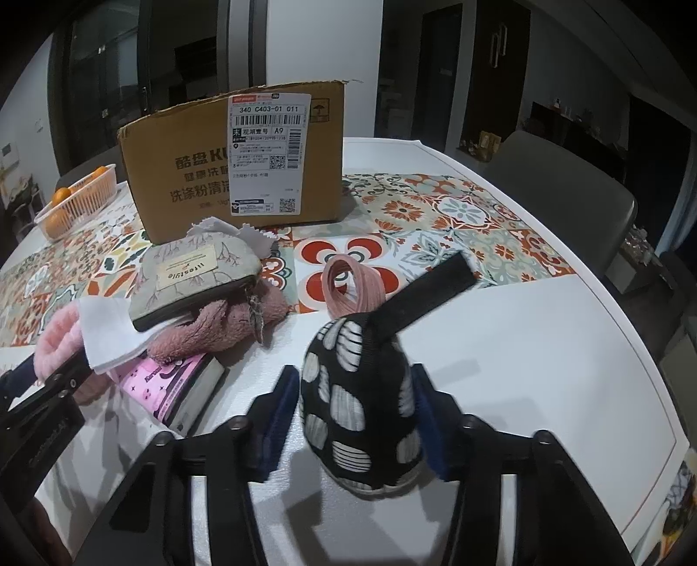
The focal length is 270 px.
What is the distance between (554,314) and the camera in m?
0.21

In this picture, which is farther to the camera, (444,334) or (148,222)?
(148,222)

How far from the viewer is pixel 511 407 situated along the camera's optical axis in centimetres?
14.7

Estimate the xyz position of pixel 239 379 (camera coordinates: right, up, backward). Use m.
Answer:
(-0.072, -0.051, -0.155)

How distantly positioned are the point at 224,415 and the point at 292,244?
0.567ft

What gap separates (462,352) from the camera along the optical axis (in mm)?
178

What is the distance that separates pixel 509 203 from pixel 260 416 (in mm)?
462

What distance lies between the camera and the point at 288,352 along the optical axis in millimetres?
172

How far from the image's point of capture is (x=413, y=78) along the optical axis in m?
2.55

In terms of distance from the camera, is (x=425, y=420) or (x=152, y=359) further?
(x=152, y=359)

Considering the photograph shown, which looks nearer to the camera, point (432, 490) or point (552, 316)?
point (432, 490)

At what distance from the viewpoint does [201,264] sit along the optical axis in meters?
0.16

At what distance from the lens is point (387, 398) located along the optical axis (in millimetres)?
89

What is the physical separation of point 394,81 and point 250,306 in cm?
396.1

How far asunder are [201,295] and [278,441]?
0.11 meters

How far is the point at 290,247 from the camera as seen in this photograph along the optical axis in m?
0.26

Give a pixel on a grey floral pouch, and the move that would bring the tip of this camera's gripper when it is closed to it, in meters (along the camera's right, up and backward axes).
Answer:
(196, 274), offset (-0.105, 0.053, -0.029)

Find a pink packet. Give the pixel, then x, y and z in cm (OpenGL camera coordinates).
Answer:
(174, 383), at (-9.8, -4.6, -11.9)

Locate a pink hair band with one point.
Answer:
(353,288)

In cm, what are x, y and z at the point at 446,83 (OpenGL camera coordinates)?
(100.3, 231.8, -204.4)
